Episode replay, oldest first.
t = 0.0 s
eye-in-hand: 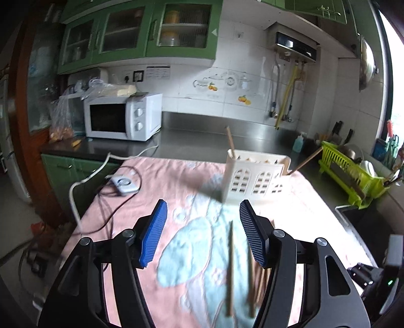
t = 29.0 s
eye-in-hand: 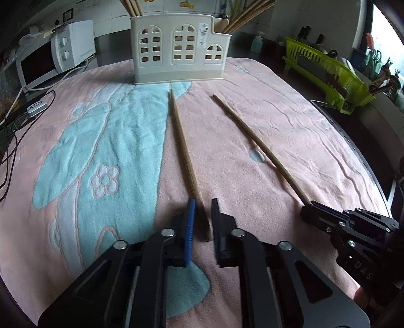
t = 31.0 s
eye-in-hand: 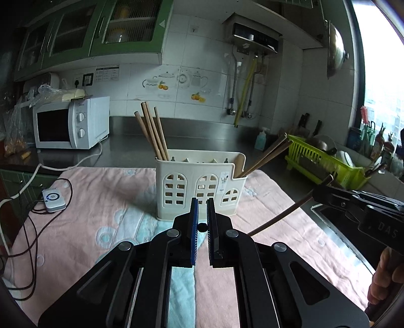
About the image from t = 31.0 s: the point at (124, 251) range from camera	6.2 cm.
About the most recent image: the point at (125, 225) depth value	27.9 cm.
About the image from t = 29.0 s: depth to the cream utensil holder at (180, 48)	22.9 cm.
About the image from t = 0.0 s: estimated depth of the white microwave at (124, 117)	72.7 cm.
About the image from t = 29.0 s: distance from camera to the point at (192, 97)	24.2 cm.
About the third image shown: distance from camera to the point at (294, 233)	31.3 cm.
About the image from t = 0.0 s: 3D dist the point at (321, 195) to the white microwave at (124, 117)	103.7 cm.
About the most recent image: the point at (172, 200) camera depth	30.1 cm.
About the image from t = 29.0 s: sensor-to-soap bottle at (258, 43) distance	73.1 cm.
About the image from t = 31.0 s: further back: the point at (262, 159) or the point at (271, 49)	The point at (271, 49).
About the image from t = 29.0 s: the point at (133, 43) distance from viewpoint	19.7 cm.
